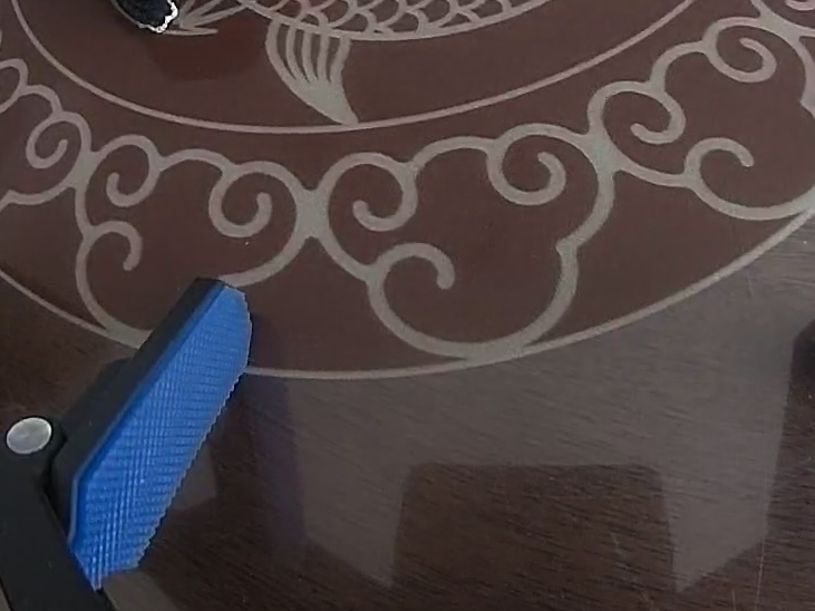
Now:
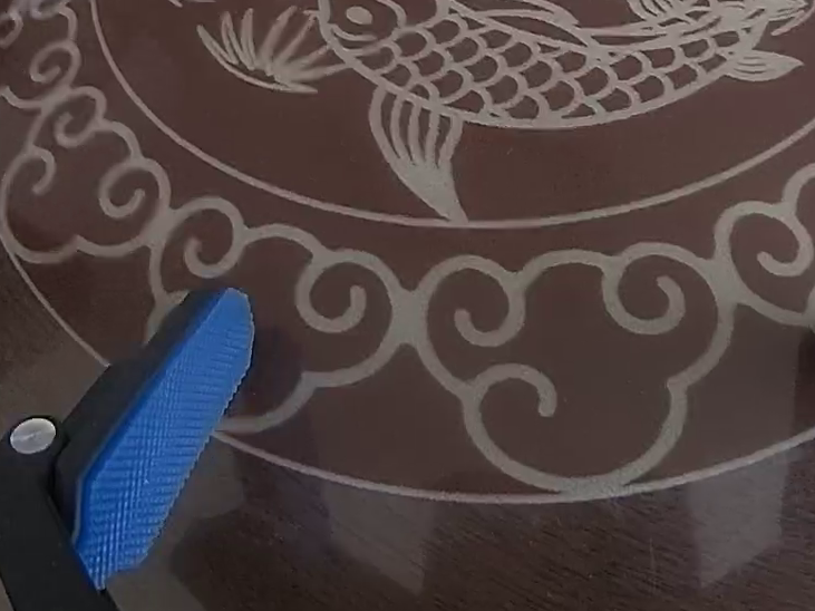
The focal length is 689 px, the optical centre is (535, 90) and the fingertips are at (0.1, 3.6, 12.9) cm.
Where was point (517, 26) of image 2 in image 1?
out of view
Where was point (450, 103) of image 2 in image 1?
[338, 26]
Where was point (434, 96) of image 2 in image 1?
[323, 22]
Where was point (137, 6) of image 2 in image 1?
out of view
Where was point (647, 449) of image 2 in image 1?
[544, 310]
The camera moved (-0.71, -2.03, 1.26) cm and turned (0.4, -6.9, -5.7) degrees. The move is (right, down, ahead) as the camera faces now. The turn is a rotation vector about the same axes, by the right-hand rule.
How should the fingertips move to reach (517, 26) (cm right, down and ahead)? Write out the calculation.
In image 1: out of view, so can't triangulate
Estimated depth ≈ 16.0 cm
Right of the camera = (x − centre x) × depth ÷ focal length = (517 − 535) × 16.0 ÷ 689 = -0.4 cm
Down from the camera = (y − centre y) × depth ÷ focal length = (26 − 90) × 16.0 ÷ 689 = -1.5 cm
Offset = (right, down, depth) − fingertips = (-0.4, -1.5, 16.0) − (0.1, 3.6, 12.9) = (-0.5, -5.1, 3.1) cm
Between the fingers? no
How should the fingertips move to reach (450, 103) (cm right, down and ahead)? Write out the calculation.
In image 1: (338, 26)
Lens distortion: small
Without the rotation = (338, 26) rotated by (-0.4, 6.9, 5.7) degrees = (432, 18)
Shift in y = 18 − 103 = -85 px
Pixels from centre = 18 − 90 = -72 px
Depth = (focal length × move down − pixels from centre × move ahead) ÷ shift = (689 × (-2.03) − (-72) × 1.26) ÷ (-85) = (-1398.67 − (-90.72)) ÷ (-85) = -1307.95 ÷ (-85) = 15.4 cm
Right of the camera = (x − centre x) × depth ÷ focal length = (450 − 535) × 15.4 ÷ 689 = -1.9 cm
Down from the camera = (y − centre y) × depth ÷ focal length = (103 − 90) × 15.4 ÷ 689 = 0.3 cm
Offset = (right, down, depth) − fingertips = (-1.9, 0.3, 15.4) − (0.1, 3.6, 12.9) = (-2.0, -3.3, 2.5) cm
Between the fingers? no
